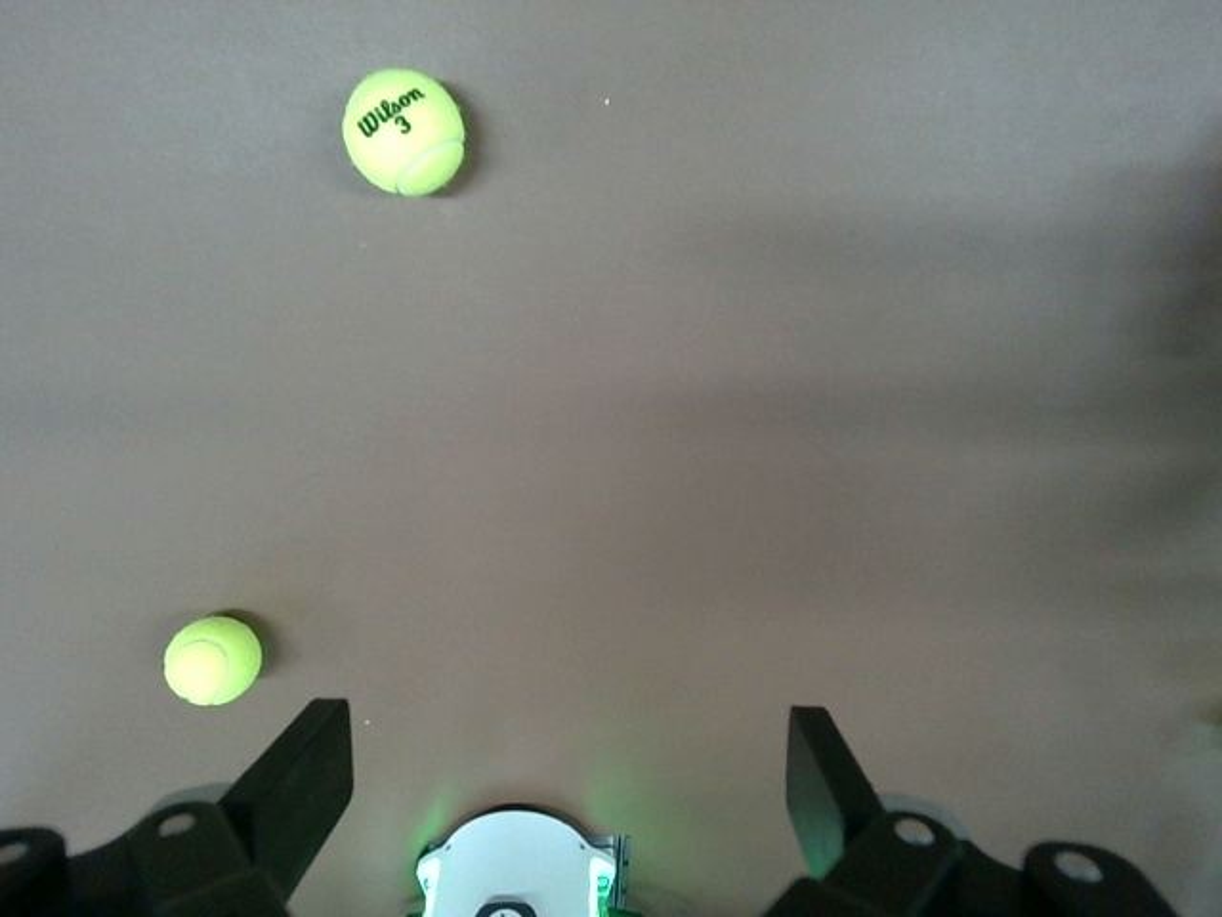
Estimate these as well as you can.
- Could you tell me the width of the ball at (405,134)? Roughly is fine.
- 7 centimetres
